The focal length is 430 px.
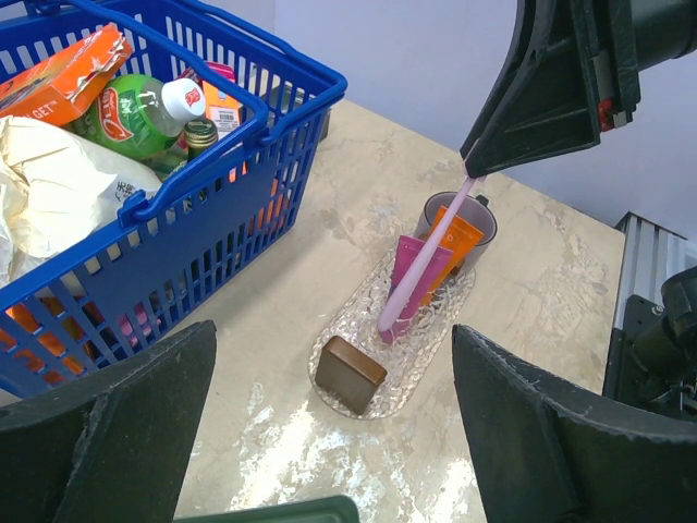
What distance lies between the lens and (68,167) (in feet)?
0.862

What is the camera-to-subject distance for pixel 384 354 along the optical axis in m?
0.469

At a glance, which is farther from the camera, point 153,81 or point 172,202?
point 153,81

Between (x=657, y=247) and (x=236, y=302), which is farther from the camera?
(x=657, y=247)

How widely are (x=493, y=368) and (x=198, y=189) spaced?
0.264 metres

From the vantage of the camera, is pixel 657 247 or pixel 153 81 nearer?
pixel 153 81

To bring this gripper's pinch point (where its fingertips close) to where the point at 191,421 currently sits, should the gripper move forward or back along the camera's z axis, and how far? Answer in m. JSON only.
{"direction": "back", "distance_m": 0.023}

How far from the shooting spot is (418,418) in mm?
433

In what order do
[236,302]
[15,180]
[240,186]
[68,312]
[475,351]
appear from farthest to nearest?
[236,302], [240,186], [68,312], [15,180], [475,351]

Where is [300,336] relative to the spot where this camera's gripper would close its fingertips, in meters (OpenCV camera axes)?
(-0.053, 0.054, 0.319)

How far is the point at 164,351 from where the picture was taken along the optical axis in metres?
0.112

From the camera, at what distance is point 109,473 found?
0.272 feet

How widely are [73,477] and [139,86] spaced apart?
327 mm

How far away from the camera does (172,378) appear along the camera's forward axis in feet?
0.366

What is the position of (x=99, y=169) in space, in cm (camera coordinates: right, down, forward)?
(-16.7, -6.2, 27.4)

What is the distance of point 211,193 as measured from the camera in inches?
13.62

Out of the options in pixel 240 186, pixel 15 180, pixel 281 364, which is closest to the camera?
pixel 15 180

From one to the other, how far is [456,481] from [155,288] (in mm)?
329

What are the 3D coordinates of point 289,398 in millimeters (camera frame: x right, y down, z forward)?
(-66, 133, 423)

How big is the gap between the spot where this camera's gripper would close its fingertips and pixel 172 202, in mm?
197

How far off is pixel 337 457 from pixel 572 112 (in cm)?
34.0

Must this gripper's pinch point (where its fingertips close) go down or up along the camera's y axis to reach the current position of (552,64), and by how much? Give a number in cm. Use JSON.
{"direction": "up", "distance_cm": 14.0}

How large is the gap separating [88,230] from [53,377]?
13.6cm

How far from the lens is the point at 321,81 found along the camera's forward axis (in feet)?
1.398

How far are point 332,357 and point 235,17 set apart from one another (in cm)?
37.8

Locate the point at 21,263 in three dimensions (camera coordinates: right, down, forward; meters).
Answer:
(-0.202, -0.001, 0.253)

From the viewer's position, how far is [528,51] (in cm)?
24.6
